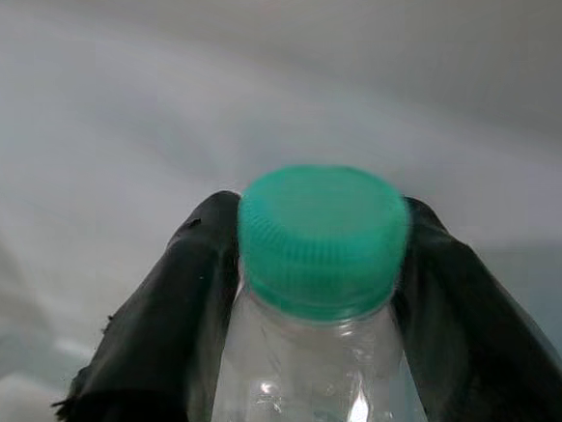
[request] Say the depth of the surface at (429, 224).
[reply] I'd estimate 0.079 m.
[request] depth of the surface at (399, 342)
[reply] About 0.082 m from the camera.
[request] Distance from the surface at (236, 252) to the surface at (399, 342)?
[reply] Around 0.040 m.
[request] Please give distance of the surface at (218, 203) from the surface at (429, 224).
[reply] Roughly 0.042 m in a straight line.
